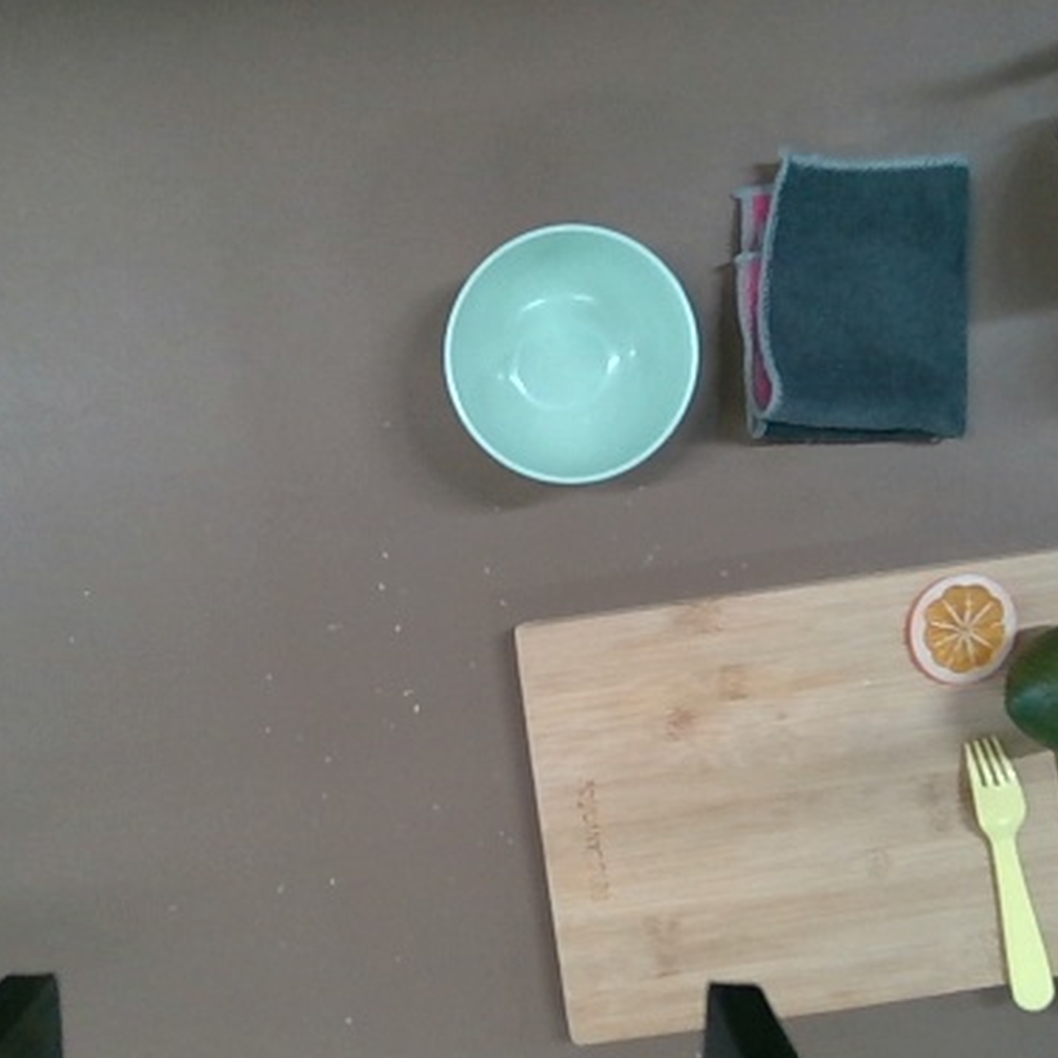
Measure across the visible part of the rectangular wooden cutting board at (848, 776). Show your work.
True span ≈ 23.7 cm
Edge pixels: (821, 584), (880, 1001)
Apparent span = sqrt((880 - 821)^2 + (1001 - 584)^2) = 421 px
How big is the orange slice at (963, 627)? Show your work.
True span ≈ 5.7 cm
Edge pixels: (963, 575), (963, 683)
Apparent span = 683 - 575 = 108 px
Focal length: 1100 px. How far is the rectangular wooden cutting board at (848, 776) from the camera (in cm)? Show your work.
Distance = focal length * true span / apparent span = 1100 * 23.7 / 421 = 61.9 cm
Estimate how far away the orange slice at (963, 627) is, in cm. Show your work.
Distance = focal length * true span / apparent span = 1100 * 5.7 / 108 = 58.1 cm
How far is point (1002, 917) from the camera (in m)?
0.598
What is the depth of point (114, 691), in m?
0.590
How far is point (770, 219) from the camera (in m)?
0.538
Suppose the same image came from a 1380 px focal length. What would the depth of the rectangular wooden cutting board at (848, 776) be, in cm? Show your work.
Distance = focal length * true span / apparent span = 1380 * 23.7 / 421 = 77.7 cm
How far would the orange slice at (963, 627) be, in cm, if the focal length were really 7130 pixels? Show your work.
Distance = focal length * true span / apparent span = 7130 * 5.7 / 108 = 376.3 cm
